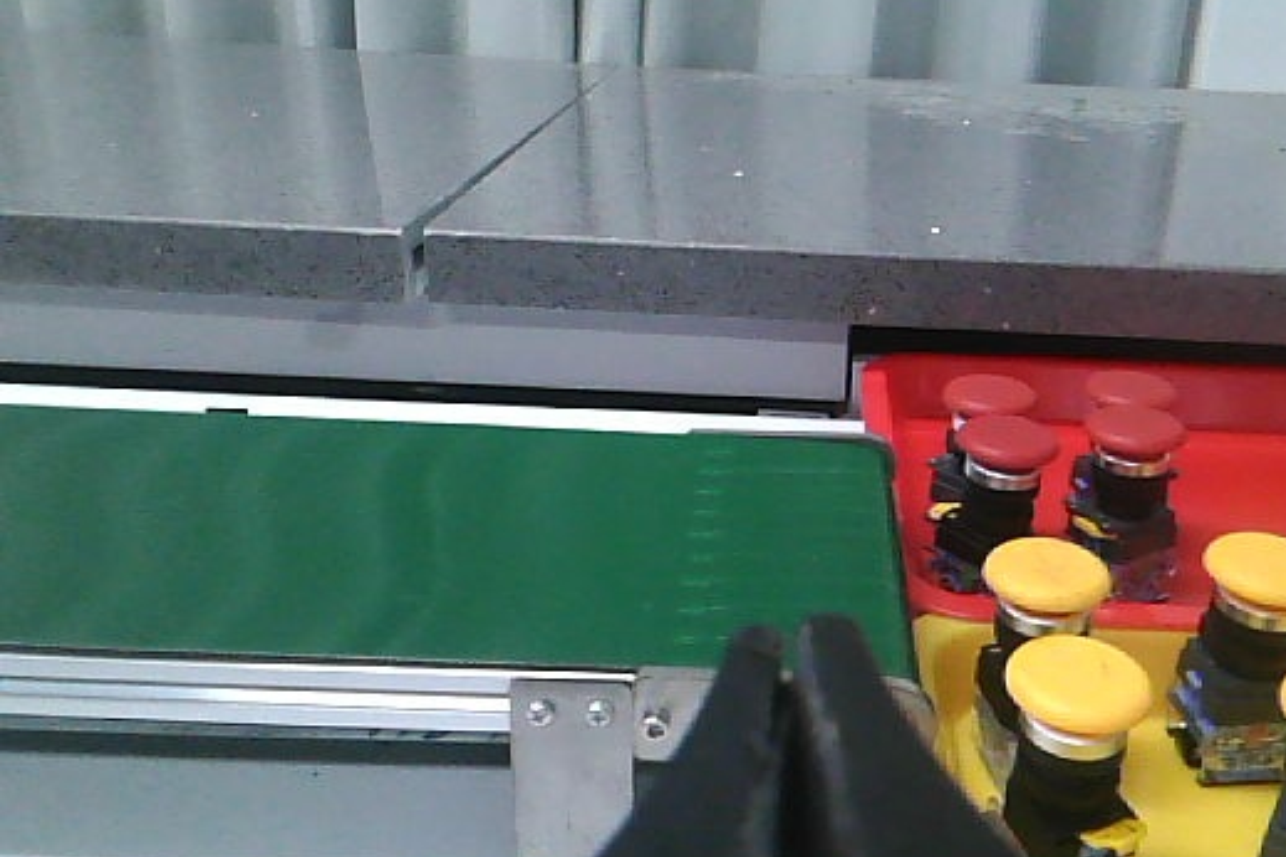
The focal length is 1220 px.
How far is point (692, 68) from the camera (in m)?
1.175
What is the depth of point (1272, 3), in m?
1.148
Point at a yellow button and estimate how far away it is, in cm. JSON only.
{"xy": [1076, 684], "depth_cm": 31.7}
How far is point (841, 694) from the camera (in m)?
0.096
